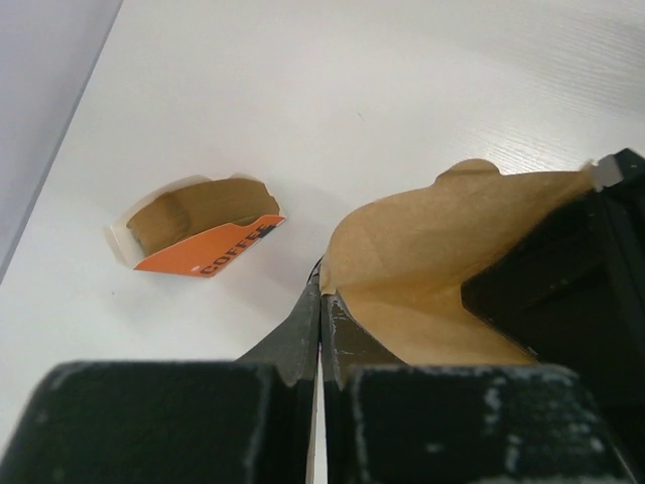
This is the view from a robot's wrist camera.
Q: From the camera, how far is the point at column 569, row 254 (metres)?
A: 0.132 m
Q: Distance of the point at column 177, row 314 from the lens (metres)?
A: 0.509 m
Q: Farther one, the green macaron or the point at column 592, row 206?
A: This photo doesn't show any green macaron.
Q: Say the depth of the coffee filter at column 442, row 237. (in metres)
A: 0.154 m
